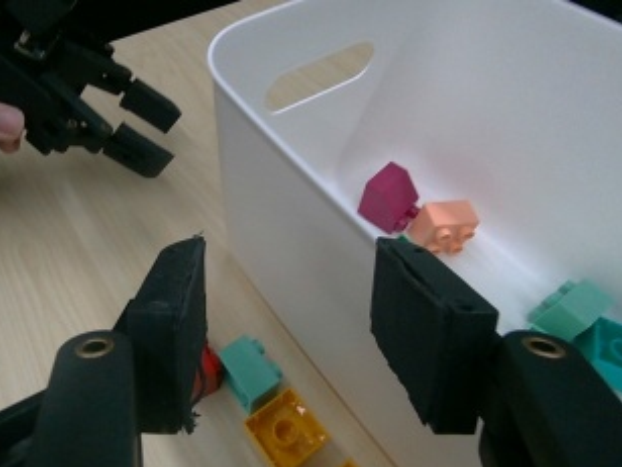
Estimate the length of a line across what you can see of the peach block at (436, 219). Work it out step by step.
Physical size ≈ 3.7 cm
Edge pixels: (418, 210), (470, 236)
Apparent size = √((470 - 418)² + (236 - 210)²) = 58 px
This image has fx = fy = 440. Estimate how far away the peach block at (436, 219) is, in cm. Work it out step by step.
Depth = focal length × physical size / apparent size = 440 × 3.7 / 58 = 28.1 cm
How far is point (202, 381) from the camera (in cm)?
23.0
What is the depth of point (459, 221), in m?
0.276
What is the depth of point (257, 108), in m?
0.241
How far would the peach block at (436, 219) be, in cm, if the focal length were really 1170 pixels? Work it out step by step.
Depth = focal length × physical size / apparent size = 1170 × 3.7 / 58 = 74.6 cm
